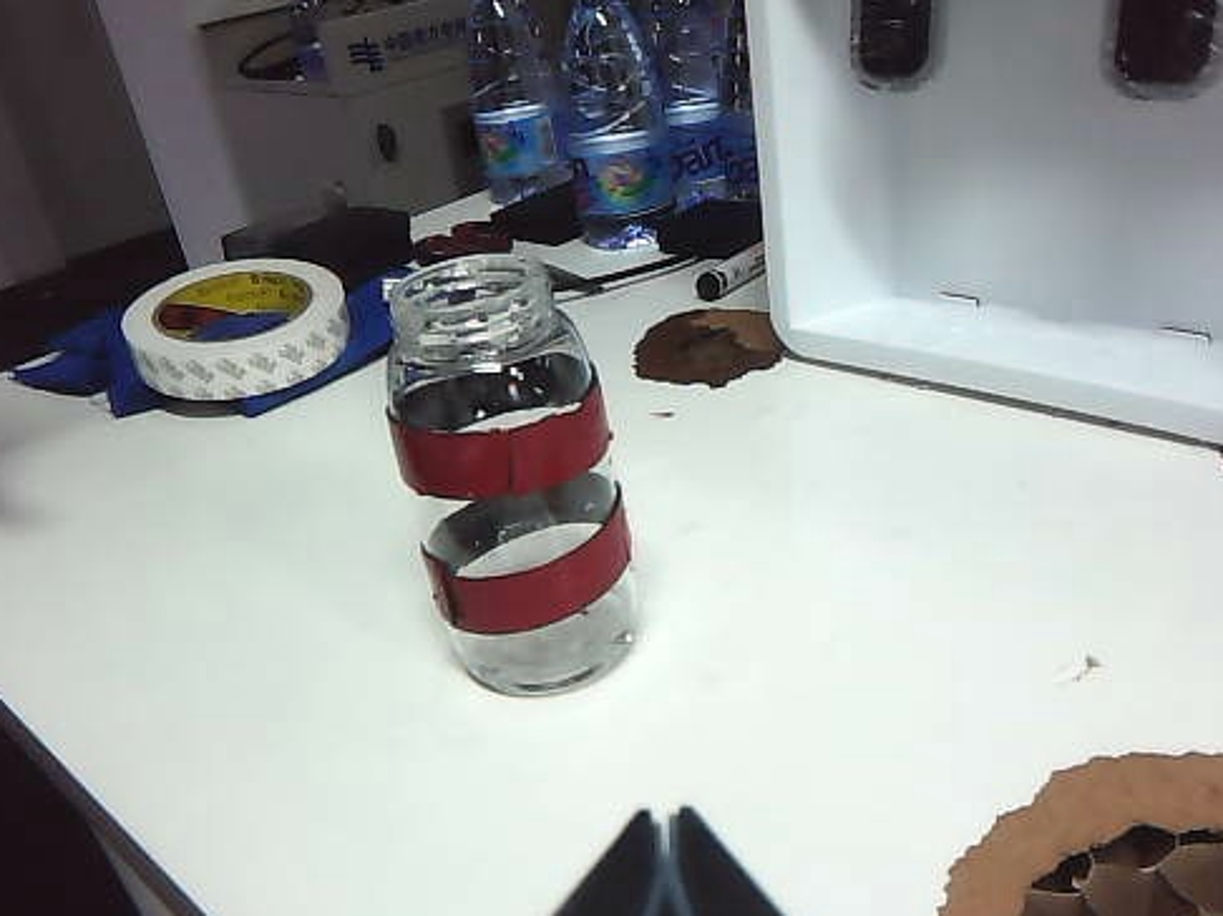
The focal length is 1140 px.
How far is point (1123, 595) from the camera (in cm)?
36.6
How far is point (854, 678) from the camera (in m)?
0.35
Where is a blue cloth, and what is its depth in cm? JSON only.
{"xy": [89, 363], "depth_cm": 66.1}
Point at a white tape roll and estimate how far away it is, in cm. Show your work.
Pixel: (184, 366)
Edge pixels: (132, 351), (346, 305)
Apparent span = sqrt((346 - 132)^2 + (351 - 305)^2) = 219 px
True span: about 10.9 cm
Depth = focal length * true span / apparent span = 1140 * 10.9 / 219 = 56.7 cm
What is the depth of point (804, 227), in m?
0.52
